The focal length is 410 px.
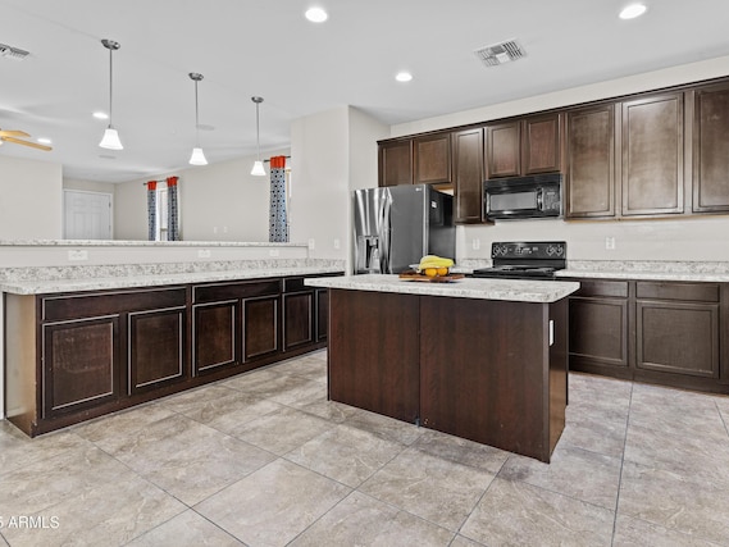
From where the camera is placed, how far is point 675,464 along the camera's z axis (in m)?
2.00

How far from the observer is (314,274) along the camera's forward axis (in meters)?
4.27

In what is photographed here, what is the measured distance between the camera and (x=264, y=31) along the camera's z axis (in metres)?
3.04

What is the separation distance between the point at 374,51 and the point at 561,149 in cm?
196

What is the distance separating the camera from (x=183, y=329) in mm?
3163

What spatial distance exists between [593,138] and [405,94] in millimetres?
1849

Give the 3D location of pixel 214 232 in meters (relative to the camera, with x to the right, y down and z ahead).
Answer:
(-2.79, -0.76, 7.75)

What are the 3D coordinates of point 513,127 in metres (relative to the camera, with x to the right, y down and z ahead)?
(1.51, -1.48, 4.11)

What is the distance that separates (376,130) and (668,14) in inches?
118

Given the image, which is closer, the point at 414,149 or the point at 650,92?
the point at 650,92

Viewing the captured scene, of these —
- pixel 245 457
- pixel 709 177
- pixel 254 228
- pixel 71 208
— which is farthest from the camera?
pixel 71 208

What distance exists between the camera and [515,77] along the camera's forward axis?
373 cm

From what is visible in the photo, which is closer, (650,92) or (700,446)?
(700,446)

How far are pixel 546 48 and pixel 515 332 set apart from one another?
95.9 inches

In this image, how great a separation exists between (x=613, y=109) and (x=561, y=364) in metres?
2.60

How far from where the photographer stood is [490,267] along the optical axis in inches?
175

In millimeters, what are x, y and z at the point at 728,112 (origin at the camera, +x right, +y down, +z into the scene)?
(2853, -1265, 3123)

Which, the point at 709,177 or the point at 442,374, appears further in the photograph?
the point at 709,177

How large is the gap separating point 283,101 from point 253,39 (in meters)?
1.34

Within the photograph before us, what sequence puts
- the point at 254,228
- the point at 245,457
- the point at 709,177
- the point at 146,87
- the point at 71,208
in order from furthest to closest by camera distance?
the point at 71,208, the point at 254,228, the point at 146,87, the point at 709,177, the point at 245,457

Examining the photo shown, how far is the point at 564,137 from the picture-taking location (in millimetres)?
3823

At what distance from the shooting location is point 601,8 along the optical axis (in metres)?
2.66

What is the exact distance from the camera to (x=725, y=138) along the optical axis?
3125 mm
